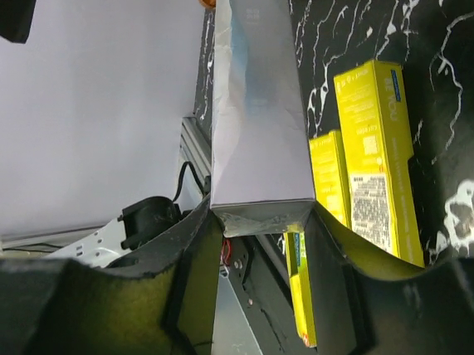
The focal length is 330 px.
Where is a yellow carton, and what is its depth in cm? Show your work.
Location: (369, 91)
Edges: (347, 169), (406, 162)
Size in the image = √((406 - 347)² + (169 - 162)²) = 59 px
Actual size ≈ 4.1 cm
Distance from the camera = focal length · actual size / size in the image = 330 · 4.1 / 59 = 22.9 cm
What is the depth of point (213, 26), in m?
0.547
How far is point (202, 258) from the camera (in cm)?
7.9
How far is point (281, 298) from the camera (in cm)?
38.7
